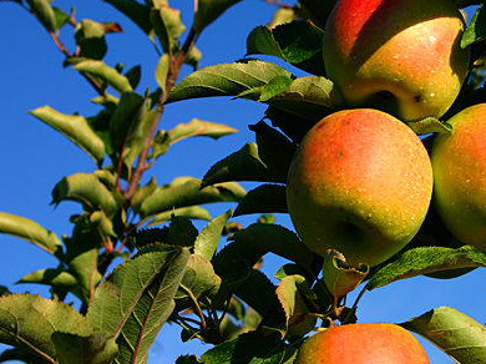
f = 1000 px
the apple at x=359, y=186 range from camera:
477 millimeters.
Euclidean the spot at x=131, y=307–the apple at x=359, y=186:
122 millimeters.
Euclidean the spot at x=476, y=343–the green leaf at x=137, y=307:
165 millimeters.
measured depth of the green leaf at x=137, y=307:
471 millimeters.
estimated depth of the spot at x=390, y=67:
503 millimeters.
estimated 3D distance, the spot at x=390, y=67 to the spot at x=388, y=46:
11 millimeters.
